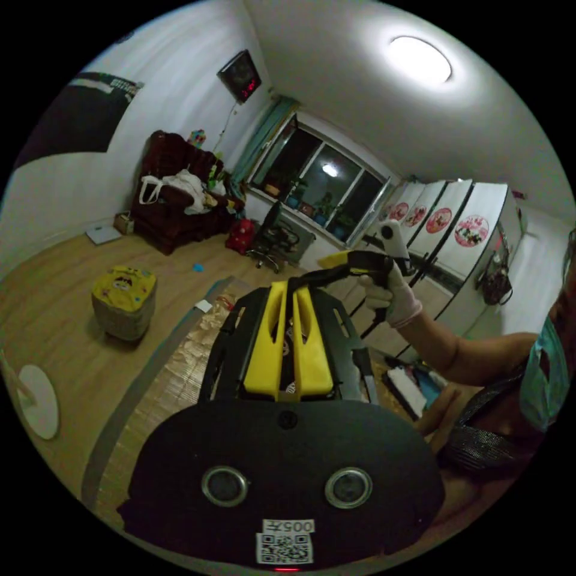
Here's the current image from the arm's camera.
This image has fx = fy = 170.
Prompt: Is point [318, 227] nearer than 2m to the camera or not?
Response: No

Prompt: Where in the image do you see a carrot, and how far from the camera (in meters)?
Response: Not visible

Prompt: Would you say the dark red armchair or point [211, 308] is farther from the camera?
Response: dark red armchair

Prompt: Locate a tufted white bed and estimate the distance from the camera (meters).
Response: Not visible

